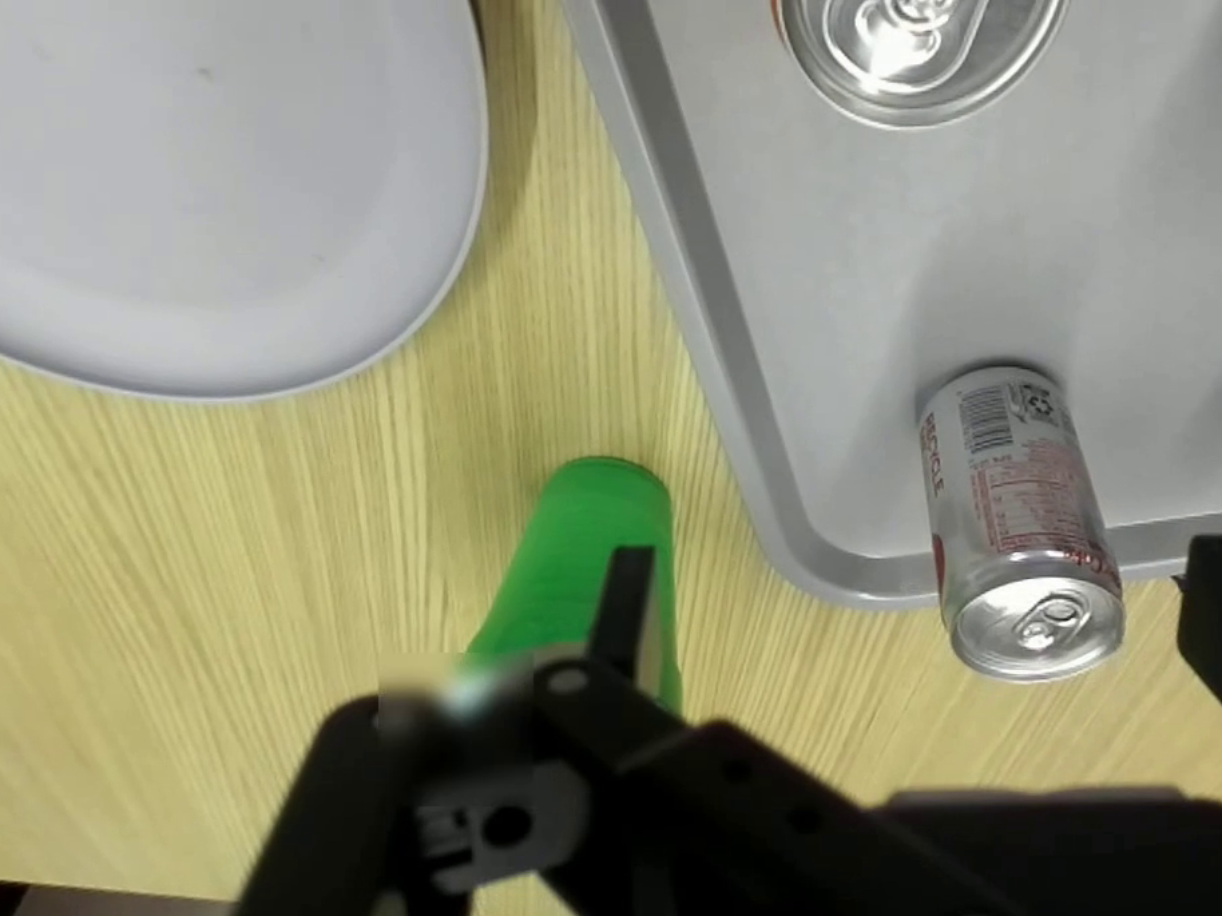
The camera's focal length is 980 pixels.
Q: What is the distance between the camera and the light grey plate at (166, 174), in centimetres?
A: 32.3 cm
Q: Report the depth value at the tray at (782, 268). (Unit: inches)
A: 13.4 in
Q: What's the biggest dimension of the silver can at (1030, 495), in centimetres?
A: 11.2 cm
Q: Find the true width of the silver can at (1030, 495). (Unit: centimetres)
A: 5.4 cm
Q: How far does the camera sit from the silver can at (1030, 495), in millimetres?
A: 311 mm
